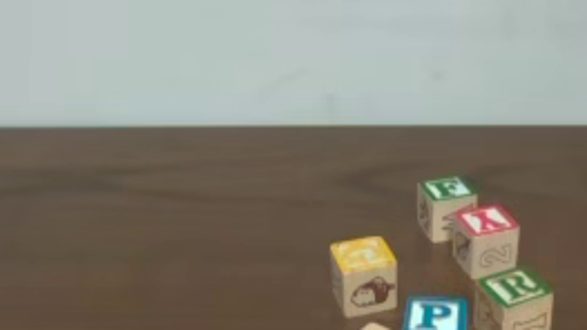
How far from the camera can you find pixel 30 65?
2.124 feet

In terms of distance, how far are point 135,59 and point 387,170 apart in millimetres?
231

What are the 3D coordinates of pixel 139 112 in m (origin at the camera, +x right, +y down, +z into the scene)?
(-0.126, -0.042, 0.654)

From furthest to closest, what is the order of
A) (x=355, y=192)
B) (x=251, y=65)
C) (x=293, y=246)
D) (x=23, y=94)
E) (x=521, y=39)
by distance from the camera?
(x=23, y=94) > (x=251, y=65) > (x=521, y=39) > (x=355, y=192) > (x=293, y=246)

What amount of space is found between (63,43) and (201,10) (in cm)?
11.8

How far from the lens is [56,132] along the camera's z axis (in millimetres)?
655

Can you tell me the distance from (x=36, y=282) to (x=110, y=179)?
129 mm

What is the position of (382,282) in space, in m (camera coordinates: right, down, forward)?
(0.048, 0.062, 0.382)

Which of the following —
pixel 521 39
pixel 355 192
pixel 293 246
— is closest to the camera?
pixel 293 246

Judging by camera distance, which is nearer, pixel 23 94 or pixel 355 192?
pixel 355 192

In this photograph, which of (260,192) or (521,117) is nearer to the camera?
(260,192)

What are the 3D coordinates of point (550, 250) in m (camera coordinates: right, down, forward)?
(0.160, 0.053, 0.432)

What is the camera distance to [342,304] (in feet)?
1.269

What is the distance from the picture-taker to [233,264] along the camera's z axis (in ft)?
1.473

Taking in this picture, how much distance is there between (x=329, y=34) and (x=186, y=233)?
0.690 ft

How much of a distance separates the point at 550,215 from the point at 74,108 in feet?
1.341

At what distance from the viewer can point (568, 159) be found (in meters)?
0.542

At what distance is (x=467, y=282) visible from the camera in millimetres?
410

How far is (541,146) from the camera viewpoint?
566 millimetres

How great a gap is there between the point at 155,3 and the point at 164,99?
80 millimetres

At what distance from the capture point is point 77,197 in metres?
0.542

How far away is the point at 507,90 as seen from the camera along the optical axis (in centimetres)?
59.5

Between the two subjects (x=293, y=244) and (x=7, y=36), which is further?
(x=7, y=36)
